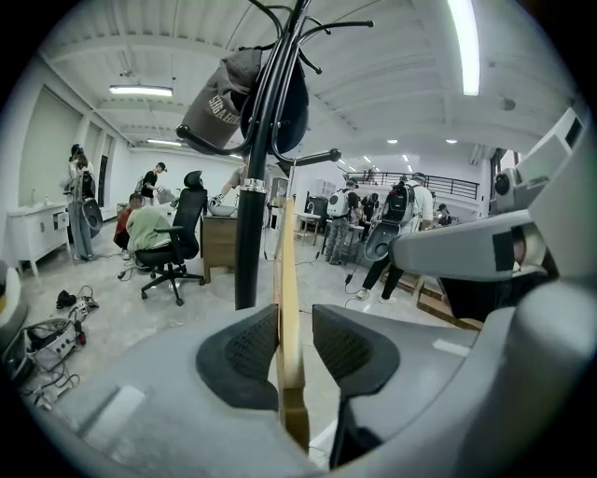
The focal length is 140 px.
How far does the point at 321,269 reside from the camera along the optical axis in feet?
7.763

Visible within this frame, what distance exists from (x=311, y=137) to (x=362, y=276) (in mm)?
3501

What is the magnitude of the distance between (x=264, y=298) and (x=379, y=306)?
1.383m

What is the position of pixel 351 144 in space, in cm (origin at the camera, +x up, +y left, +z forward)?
(240.7, -135.9, 312.2)

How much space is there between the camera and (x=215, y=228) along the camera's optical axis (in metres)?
1.293

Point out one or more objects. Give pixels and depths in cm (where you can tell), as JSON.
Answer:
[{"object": "stand", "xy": [249, 233], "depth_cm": 25.3}, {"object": "free prong", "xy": [347, 24]}]

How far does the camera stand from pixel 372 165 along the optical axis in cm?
384.9

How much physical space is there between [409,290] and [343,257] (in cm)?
140.0

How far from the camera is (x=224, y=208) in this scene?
1.345 m

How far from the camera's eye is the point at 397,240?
0.282 ft

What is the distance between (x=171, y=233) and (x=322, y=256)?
105.44 inches

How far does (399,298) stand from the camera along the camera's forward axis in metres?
1.735

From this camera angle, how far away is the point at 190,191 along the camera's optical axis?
1213 millimetres

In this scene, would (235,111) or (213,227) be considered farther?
(213,227)

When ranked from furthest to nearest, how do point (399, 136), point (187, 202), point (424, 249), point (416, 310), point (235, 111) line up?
point (399, 136) → point (416, 310) → point (187, 202) → point (235, 111) → point (424, 249)

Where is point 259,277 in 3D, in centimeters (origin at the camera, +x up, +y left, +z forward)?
(-52.9, 50.6, 177.1)

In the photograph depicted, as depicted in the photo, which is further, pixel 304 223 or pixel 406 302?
pixel 304 223

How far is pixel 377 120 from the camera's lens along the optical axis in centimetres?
206.4
